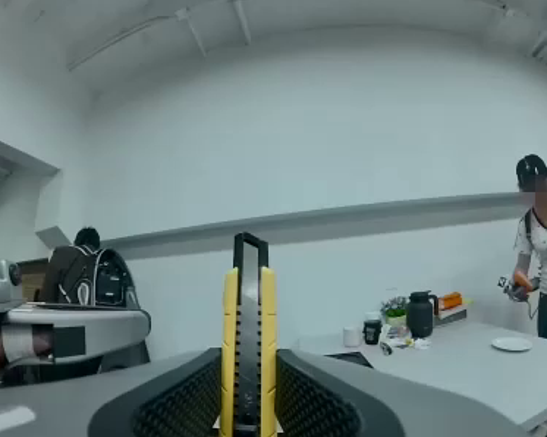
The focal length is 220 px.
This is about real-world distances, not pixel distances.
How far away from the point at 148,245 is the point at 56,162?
1533 mm

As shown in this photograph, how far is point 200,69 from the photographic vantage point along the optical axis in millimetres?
1884

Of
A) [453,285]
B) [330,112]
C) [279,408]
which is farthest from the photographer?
[330,112]

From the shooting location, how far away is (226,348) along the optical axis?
0.321 ft

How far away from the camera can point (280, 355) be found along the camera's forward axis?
92 millimetres

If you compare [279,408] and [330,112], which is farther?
[330,112]

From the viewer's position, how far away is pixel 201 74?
1.856 m

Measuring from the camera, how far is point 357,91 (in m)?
1.578

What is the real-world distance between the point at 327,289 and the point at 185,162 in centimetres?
132.1

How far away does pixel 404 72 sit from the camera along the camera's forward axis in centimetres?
160.8

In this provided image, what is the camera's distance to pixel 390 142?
4.636ft

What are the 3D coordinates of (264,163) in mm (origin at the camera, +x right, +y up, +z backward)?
(-56, 365, -1466)

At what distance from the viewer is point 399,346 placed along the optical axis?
2.726 ft

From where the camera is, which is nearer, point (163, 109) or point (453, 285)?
point (453, 285)

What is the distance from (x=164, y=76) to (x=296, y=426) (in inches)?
104.59

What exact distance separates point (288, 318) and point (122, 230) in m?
1.375

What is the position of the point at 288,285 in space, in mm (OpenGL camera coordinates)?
(91, -398, -1287)

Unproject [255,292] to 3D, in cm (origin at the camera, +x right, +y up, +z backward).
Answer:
(-0.9, -4.0, -11.4)

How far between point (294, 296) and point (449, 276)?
1.003m

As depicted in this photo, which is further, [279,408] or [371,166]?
[371,166]

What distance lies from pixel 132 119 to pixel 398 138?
224.2 centimetres

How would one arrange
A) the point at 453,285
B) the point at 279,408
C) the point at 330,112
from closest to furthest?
1. the point at 279,408
2. the point at 453,285
3. the point at 330,112

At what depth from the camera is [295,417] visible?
0.073 metres
